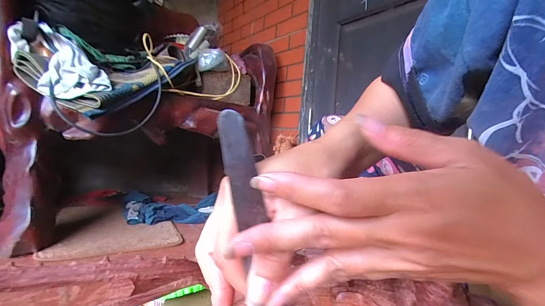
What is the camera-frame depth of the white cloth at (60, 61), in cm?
68.9
